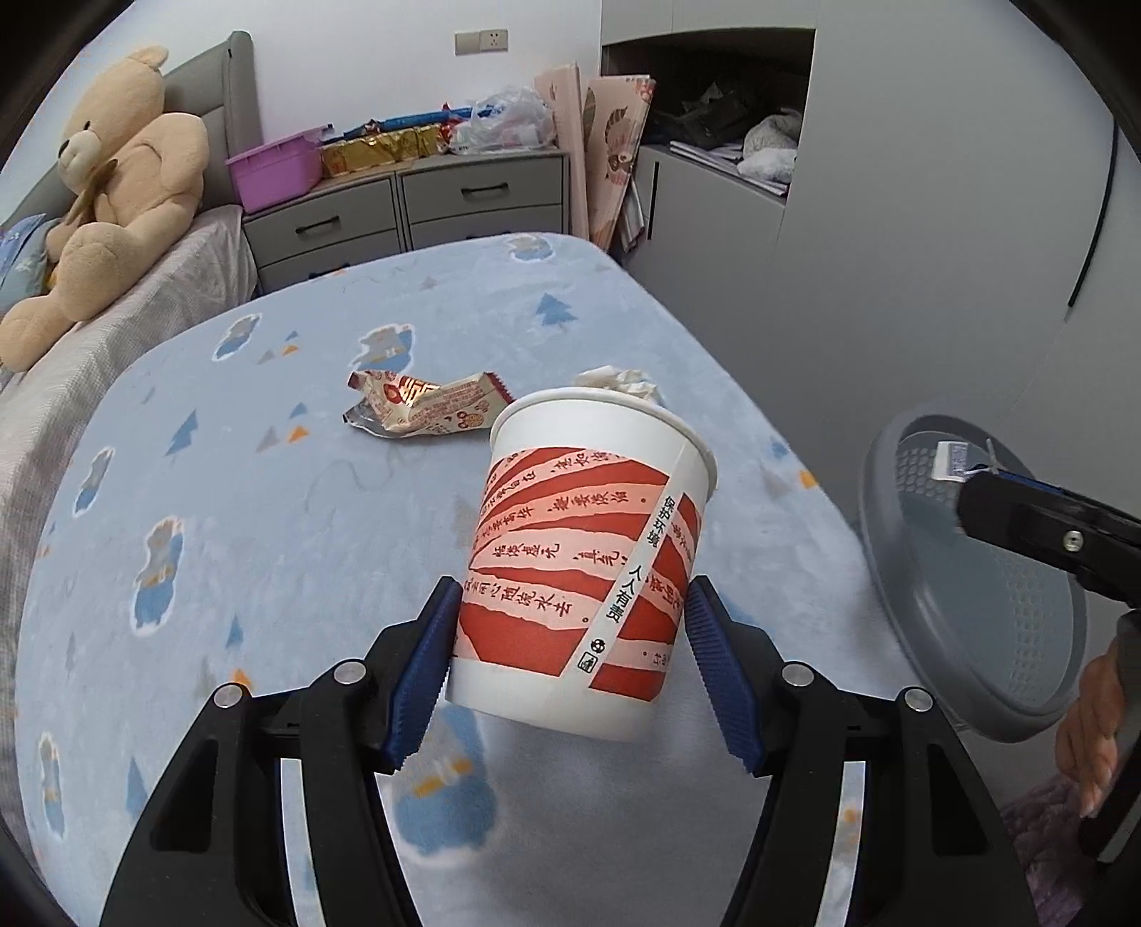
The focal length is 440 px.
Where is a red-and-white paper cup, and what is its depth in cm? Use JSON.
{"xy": [585, 557], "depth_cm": 9.3}
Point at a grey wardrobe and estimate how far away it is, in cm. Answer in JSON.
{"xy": [892, 214], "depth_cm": 39.1}
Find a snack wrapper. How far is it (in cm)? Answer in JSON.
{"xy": [428, 407], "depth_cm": 24.1}
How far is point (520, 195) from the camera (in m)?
1.024
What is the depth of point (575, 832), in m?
0.133
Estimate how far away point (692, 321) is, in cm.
102.5
